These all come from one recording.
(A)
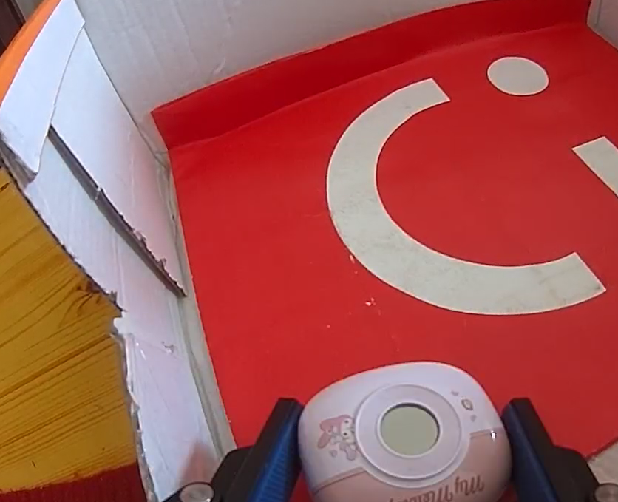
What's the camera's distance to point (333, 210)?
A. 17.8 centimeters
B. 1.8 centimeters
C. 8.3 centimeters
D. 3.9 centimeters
A.

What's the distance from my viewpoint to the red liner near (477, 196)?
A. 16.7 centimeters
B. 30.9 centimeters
A.

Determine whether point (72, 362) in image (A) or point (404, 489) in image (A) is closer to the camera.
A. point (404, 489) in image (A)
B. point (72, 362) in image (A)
A.

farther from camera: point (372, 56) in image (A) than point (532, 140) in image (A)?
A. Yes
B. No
A.

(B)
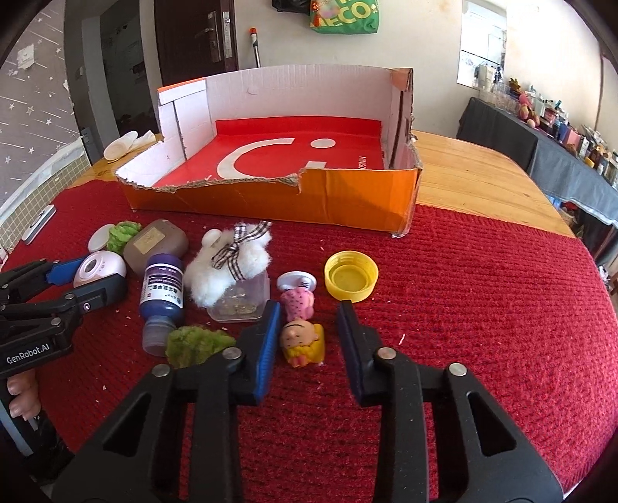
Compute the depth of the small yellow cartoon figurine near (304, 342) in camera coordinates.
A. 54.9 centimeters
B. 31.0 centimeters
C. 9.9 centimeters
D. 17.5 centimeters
C.

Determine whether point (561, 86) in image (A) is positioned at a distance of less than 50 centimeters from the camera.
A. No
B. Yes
B.

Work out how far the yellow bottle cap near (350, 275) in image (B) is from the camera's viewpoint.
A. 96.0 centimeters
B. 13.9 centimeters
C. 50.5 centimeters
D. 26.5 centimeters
B.

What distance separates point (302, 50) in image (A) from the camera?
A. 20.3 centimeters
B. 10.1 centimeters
A.

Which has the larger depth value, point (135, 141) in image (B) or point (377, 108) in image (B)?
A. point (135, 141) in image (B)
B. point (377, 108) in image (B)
A.

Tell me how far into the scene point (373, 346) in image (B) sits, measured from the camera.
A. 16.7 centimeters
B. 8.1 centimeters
B.

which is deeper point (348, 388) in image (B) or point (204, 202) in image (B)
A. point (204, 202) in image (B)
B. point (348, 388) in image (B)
A.

